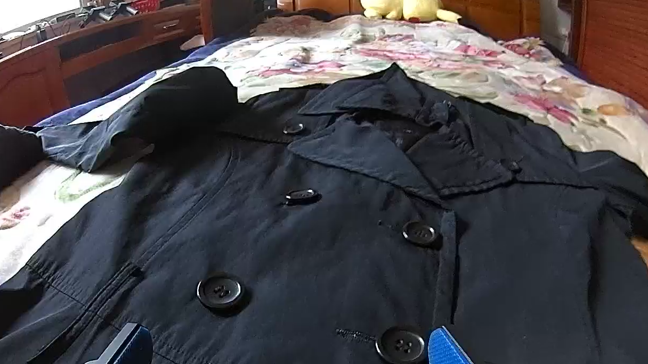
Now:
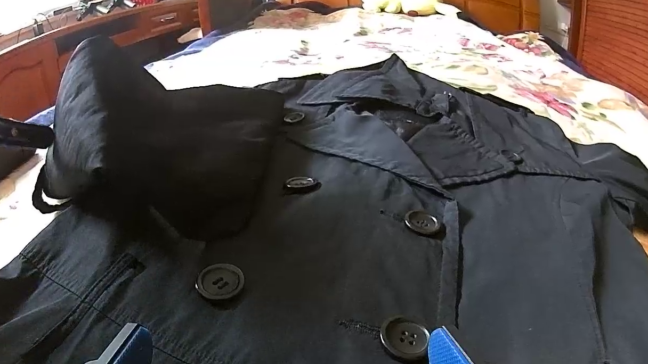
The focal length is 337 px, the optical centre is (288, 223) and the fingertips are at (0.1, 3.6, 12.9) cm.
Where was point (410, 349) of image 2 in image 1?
[405, 357]
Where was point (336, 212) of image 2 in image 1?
[336, 222]
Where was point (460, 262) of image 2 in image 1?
[456, 272]
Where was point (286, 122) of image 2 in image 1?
[286, 133]
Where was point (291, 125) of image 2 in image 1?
[291, 136]
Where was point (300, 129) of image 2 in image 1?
[301, 140]
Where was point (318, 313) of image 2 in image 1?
[317, 322]
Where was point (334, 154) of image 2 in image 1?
[334, 165]
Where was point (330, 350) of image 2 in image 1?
[328, 358]
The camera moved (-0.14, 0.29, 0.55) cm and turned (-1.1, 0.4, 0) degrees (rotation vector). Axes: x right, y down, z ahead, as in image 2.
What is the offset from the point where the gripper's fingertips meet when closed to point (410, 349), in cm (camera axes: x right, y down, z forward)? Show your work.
Same point in image 1: (405, 357)
Lens distortion: too large to triangulate
Depth by eye ≈ 14.3 cm
Right of the camera ≈ 5.8 cm
Down from the camera ≈ 6.0 cm
From the fingertips = (right, down, depth) - fingertips = (5.8, 6.0, 14.3) - (0.1, 3.6, 12.9) = (5.7, 2.4, 1.4) cm
Between the fingers? no
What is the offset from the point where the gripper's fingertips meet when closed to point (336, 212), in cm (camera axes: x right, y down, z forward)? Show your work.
Same point in image 1: (336, 222)
Lens distortion: small
With the camera's turn undone = (336, 222) rotated by (1.1, -0.4, 0) degrees = (334, 216)
Shift in y = 216 - 212 = 4 px, too small to triangulate
Depth by eye ≈ 22.6 cm
Right of the camera = (x - centre x) * depth / focal length = (336 - 288) * 22.6 / 337 = 3.2 cm
Down from the camera = (y - centre y) * depth / focal length = (212 - 223) * 22.6 / 337 = -0.7 cm
From the fingertips = (right, down, depth) - fingertips = (3.2, -0.7, 22.6) - (0.1, 3.6, 12.9) = (3.1, -4.3, 9.7) cm
Between the fingers? no
